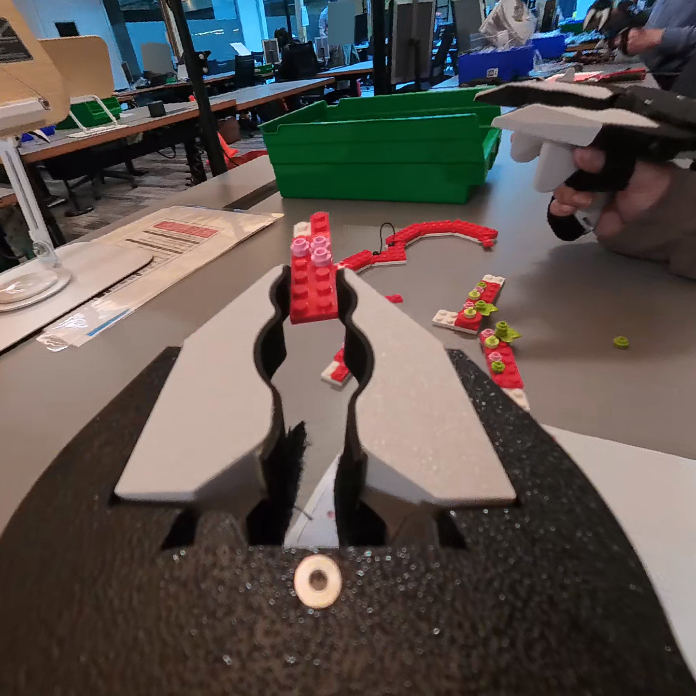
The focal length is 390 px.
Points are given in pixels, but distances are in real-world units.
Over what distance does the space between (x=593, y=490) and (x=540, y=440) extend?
0.011 meters

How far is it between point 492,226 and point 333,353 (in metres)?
0.257

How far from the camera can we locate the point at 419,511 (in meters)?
0.069

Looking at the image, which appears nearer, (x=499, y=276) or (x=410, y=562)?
(x=410, y=562)

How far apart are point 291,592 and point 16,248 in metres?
2.200

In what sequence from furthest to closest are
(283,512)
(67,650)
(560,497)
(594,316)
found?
1. (594,316)
2. (283,512)
3. (560,497)
4. (67,650)

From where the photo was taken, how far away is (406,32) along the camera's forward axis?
1.560 metres

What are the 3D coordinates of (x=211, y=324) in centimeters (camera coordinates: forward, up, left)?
(9.9, 0.7, 3.6)

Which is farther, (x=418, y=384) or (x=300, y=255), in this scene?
(x=300, y=255)

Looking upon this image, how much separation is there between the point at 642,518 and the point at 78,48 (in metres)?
2.096

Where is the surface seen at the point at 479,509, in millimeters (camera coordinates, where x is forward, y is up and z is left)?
(67, -25, -20)

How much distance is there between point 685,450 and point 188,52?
2.581 ft

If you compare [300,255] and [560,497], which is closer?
[560,497]

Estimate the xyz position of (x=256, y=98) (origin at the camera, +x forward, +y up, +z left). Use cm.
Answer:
(219.4, 153.8, 56.8)

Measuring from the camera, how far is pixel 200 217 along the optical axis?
0.515 metres

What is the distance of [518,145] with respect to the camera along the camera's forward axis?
323 mm

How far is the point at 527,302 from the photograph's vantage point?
311 millimetres

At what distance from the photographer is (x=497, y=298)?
0.317 metres

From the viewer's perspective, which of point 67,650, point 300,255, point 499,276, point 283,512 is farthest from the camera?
point 499,276

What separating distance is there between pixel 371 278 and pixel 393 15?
5.738 ft

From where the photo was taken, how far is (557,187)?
309 mm

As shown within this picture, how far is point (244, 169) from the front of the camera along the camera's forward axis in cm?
71.3

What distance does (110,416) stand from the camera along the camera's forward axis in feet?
0.244
